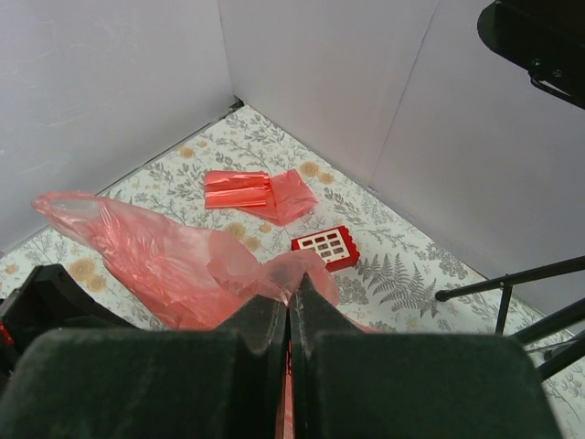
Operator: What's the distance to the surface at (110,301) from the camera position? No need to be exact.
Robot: Depth: 575 millimetres.
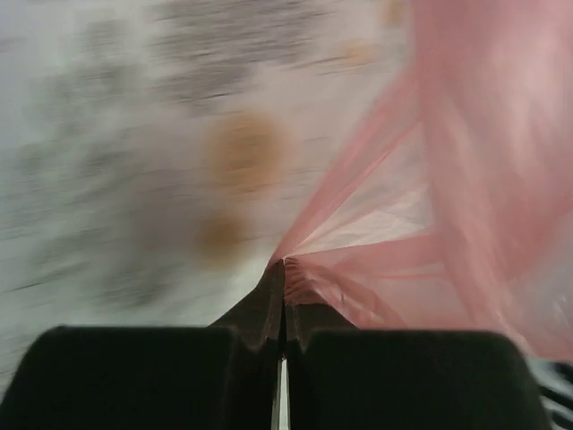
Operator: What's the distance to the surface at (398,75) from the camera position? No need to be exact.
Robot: Depth: 184 millimetres.
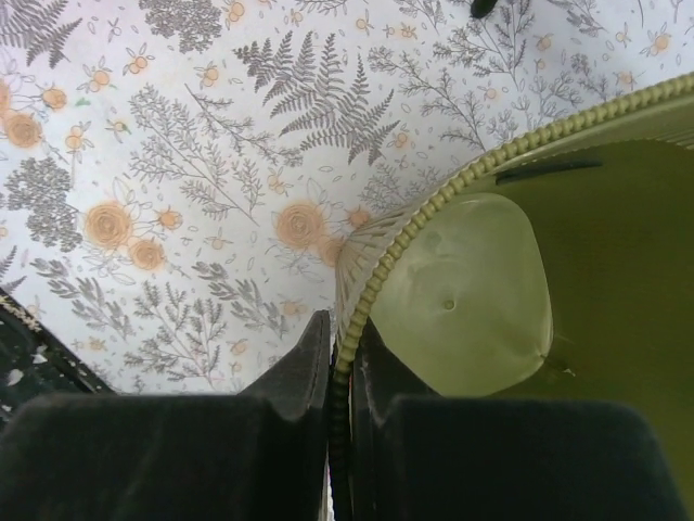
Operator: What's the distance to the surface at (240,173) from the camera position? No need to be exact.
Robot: Depth: 385 millimetres.
